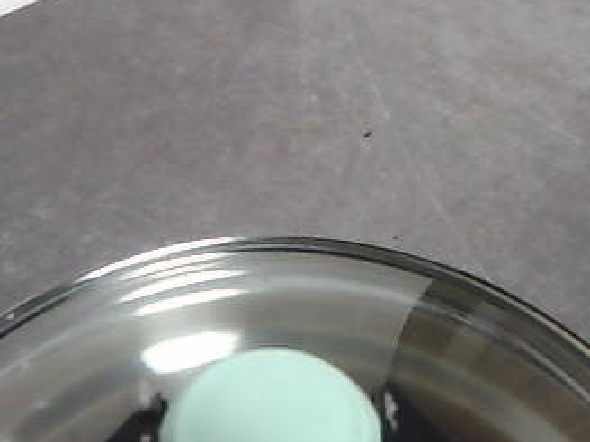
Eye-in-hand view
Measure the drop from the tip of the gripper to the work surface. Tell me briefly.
The drop is 18.3 centimeters.
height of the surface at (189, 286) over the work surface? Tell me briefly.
It's 15.9 centimeters up.
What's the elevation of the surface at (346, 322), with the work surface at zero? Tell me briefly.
Its height is 15.4 centimeters.
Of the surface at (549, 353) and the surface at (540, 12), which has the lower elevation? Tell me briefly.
It's the surface at (540, 12).
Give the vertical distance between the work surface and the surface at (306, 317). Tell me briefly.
Its height is 15.4 centimeters.
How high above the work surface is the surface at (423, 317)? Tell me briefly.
It's 15.7 centimeters up.
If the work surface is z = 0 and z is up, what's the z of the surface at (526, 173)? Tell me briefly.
It's 0.0 centimeters up.
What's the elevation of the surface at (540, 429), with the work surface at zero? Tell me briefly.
Its height is 15.1 centimeters.
